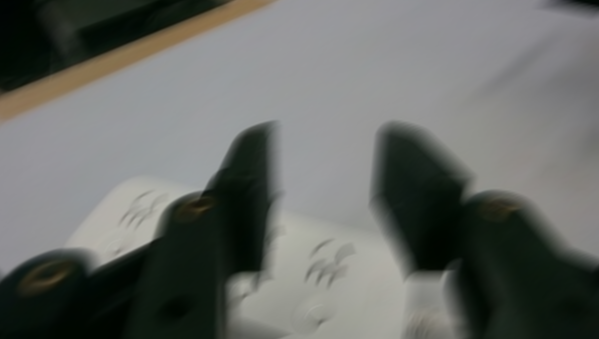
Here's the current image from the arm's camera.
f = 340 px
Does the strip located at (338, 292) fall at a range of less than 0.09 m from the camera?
No.
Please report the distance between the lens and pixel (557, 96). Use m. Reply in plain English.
I'd say 0.322 m.
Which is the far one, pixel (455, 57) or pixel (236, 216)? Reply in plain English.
My answer is pixel (455, 57).
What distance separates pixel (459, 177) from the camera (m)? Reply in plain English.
Around 0.078 m.
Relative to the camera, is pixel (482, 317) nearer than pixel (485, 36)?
Yes.
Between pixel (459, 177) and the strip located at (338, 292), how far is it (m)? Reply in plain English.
Looks like 0.120 m.
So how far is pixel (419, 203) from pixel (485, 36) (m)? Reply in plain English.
Roughly 0.422 m in a straight line.
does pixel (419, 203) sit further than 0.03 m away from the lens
Yes.
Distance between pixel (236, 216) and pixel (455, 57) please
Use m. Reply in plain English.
Around 0.385 m.
